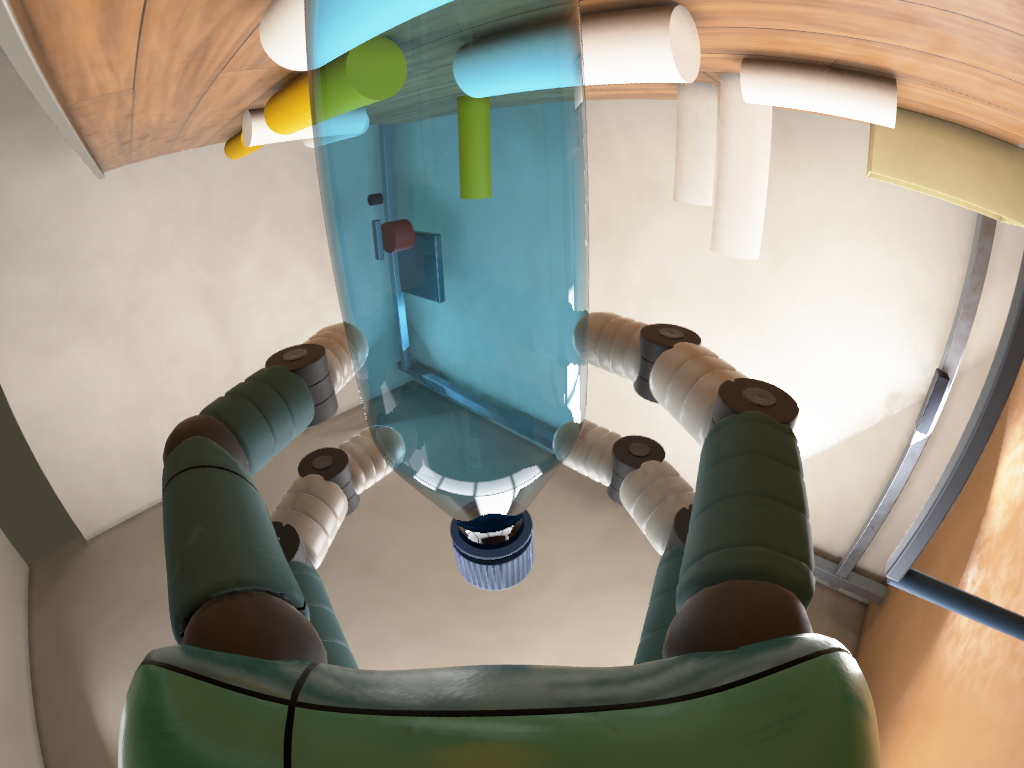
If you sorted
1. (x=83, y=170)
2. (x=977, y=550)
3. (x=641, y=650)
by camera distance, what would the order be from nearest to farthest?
(x=641, y=650) → (x=977, y=550) → (x=83, y=170)

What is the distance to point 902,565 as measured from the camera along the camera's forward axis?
0.348 metres

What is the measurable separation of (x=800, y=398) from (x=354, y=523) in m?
1.787

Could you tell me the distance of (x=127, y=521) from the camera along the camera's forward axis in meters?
1.597

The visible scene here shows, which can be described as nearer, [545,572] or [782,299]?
[782,299]

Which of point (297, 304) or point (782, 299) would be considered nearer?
point (782, 299)

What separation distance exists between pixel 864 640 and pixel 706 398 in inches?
71.08

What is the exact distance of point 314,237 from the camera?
2.037 meters

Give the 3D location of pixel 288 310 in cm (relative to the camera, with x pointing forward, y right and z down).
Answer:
(206.7, -115.3, -37.9)

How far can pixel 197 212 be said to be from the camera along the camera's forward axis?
1.536m

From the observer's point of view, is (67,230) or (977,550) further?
(67,230)

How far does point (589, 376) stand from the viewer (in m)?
1.840

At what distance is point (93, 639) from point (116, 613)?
0.172 meters

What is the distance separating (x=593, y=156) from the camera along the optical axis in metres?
1.426

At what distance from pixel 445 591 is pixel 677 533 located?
157.8 cm

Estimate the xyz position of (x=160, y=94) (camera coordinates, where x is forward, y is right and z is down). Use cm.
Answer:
(44.2, -56.5, -46.5)

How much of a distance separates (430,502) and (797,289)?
5.415 feet

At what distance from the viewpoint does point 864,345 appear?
1.025 meters

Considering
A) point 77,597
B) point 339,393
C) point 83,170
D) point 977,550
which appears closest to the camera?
point 977,550

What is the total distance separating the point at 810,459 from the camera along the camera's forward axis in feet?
4.156

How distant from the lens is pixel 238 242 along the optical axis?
1.742m

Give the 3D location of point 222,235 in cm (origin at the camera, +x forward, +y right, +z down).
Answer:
(166.9, -134.0, -68.8)

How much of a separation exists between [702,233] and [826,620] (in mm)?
1482
